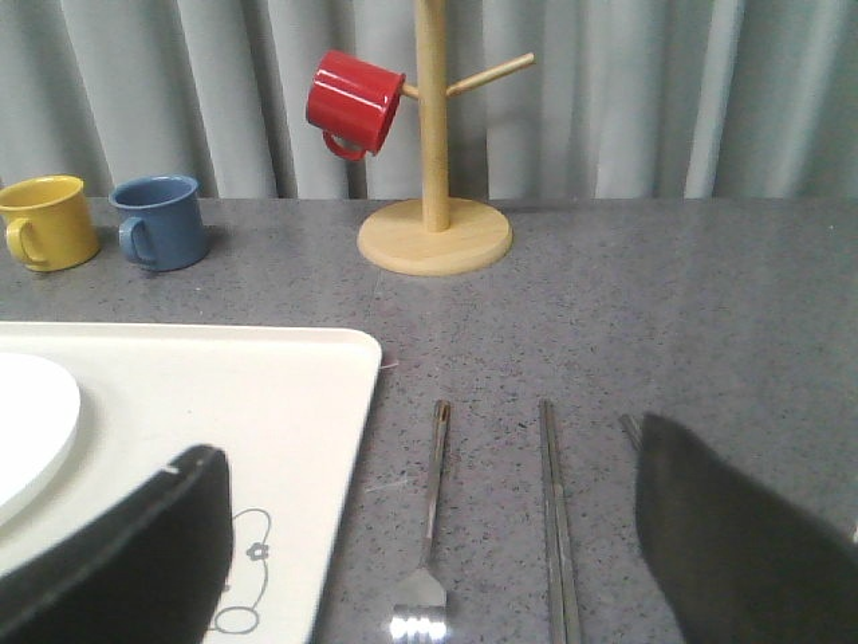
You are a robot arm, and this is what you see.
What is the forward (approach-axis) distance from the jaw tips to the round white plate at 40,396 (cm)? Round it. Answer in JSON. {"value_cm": 29}
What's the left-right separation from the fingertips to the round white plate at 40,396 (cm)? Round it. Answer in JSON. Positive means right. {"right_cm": -26}
